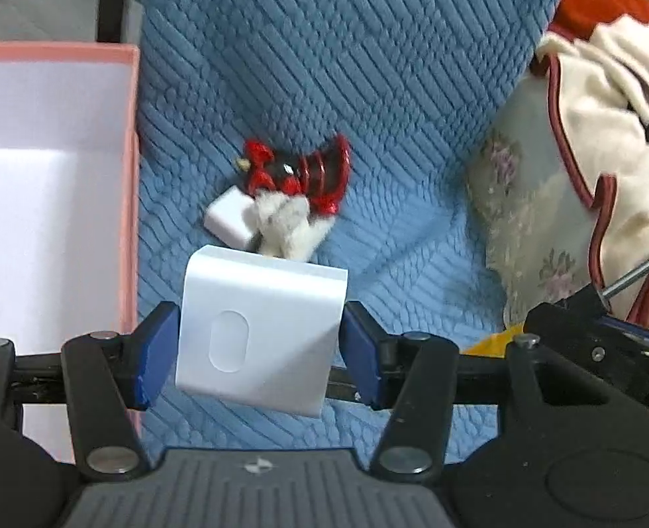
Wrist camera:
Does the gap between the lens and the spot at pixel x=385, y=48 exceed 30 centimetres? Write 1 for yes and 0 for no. 1
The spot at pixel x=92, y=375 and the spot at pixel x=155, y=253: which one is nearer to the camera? The spot at pixel x=92, y=375.
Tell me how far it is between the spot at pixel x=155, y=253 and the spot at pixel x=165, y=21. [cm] 18.5 centimetres.
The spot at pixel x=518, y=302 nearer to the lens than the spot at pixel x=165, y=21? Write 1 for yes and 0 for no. 0
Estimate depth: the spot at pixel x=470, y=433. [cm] 39.3 centimetres.
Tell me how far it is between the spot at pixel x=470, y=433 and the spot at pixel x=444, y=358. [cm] 33.4 centimetres.
